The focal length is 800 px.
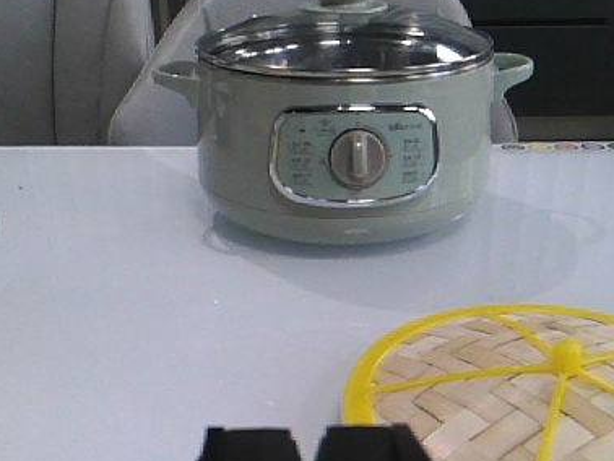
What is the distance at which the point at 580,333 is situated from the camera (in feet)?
1.454

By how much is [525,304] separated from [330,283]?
14.0 cm

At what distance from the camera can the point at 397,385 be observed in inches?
16.08

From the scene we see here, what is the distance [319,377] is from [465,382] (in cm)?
9.8

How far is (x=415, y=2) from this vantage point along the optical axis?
39.65 inches

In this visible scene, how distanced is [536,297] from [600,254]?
3.81 inches

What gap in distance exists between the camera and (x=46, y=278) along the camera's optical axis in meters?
0.586

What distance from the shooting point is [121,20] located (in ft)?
4.554

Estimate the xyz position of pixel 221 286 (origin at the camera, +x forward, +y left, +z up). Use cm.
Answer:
(57.3, 6.1, -4.0)

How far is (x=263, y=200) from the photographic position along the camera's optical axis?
597 millimetres

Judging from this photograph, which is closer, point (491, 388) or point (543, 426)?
point (543, 426)

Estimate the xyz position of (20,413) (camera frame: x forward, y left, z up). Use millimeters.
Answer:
(433, 157, -100)

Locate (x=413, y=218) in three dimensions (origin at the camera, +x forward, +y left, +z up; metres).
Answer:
(0.597, -0.079, 0.009)

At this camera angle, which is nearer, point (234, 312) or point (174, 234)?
point (234, 312)

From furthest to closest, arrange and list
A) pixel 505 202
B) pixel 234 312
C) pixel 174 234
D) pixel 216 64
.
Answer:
pixel 505 202, pixel 174 234, pixel 216 64, pixel 234 312

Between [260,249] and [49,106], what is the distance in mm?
1015

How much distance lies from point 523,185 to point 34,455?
0.523 meters

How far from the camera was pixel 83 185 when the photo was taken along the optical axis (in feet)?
2.527

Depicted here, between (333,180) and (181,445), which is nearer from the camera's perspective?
(181,445)

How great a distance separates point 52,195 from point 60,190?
11mm

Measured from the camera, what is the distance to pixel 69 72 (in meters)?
1.466

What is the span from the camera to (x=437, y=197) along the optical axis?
602mm

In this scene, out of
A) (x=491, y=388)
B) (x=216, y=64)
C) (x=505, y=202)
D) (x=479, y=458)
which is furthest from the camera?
(x=505, y=202)
